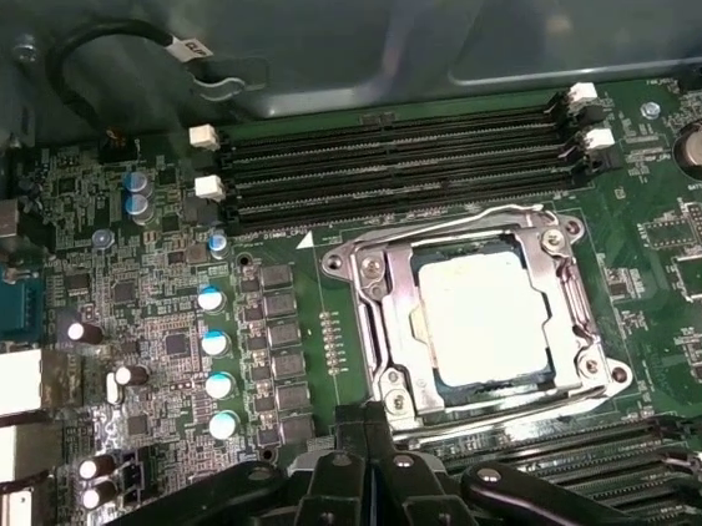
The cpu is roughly 44 mm across.
